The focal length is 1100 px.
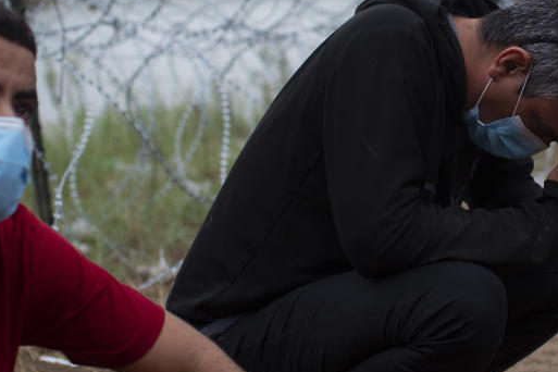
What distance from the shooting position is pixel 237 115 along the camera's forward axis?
6.36 metres

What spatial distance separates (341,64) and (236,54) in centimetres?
196

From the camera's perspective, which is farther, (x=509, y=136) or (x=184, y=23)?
(x=184, y=23)

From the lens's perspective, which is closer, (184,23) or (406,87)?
(406,87)

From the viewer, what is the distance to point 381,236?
2.10m

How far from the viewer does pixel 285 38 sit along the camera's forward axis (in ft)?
13.7

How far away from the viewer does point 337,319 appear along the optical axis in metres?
2.18

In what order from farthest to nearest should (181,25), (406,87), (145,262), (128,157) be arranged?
(128,157), (145,262), (181,25), (406,87)

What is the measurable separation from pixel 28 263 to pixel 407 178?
2.40ft

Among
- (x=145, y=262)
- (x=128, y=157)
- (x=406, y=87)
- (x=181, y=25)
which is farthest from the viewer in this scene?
(x=128, y=157)

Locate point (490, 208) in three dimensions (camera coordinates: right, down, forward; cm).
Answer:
(51, 5, 263)

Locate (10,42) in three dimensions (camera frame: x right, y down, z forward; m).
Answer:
(-0.39, -0.21, 1.62)

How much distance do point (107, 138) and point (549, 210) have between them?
13.9 ft

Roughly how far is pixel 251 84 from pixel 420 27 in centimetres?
357

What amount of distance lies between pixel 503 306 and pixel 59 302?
0.86 m

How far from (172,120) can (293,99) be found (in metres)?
4.15

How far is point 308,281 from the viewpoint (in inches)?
91.0

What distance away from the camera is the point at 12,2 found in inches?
138

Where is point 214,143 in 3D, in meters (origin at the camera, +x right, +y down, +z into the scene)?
(-0.35, -0.24, 6.11)

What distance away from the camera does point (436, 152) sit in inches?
88.9

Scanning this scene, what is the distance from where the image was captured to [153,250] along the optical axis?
4.56 metres

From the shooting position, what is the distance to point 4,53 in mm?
1617

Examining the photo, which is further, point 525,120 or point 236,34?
point 236,34
